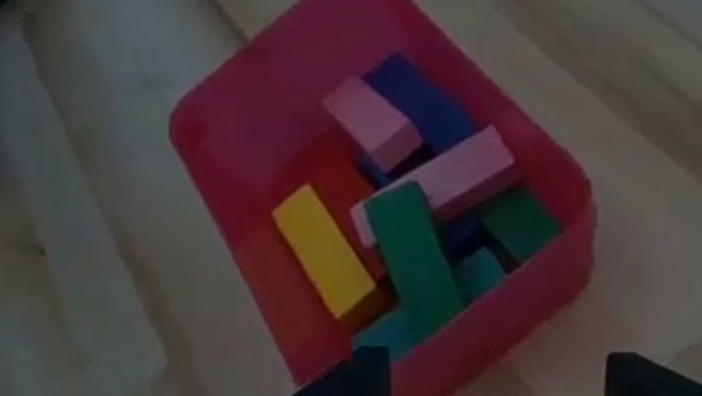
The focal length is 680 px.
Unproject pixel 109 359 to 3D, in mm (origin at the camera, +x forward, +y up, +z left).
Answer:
(383, -89, 131)

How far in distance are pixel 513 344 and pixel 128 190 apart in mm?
270

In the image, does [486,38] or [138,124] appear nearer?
[486,38]

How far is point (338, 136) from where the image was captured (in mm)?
370

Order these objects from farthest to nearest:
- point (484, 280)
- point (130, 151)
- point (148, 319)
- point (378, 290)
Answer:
point (130, 151), point (148, 319), point (378, 290), point (484, 280)

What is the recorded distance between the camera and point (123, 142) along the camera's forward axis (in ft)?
1.522

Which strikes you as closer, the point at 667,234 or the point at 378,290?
the point at 667,234

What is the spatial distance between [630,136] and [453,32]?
12.2 centimetres

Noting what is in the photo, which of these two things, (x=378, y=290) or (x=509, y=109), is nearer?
(x=509, y=109)

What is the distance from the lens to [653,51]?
311mm

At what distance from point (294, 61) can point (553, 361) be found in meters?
0.194

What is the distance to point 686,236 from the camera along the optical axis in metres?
0.264

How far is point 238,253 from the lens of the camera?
289mm

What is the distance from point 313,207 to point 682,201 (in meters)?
0.172

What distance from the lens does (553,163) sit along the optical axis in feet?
0.806

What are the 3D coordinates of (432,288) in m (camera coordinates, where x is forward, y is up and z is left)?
(0.269, -0.037, -0.033)

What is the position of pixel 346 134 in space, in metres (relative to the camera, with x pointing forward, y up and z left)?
(0.345, 0.031, 0.001)

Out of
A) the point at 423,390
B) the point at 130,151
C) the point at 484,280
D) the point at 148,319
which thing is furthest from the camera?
the point at 130,151

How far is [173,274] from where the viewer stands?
39.0cm

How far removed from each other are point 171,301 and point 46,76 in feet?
0.822

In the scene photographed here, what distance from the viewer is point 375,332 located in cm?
29.3

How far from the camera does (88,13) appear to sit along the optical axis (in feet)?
1.820

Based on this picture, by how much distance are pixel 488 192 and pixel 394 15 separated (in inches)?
4.32
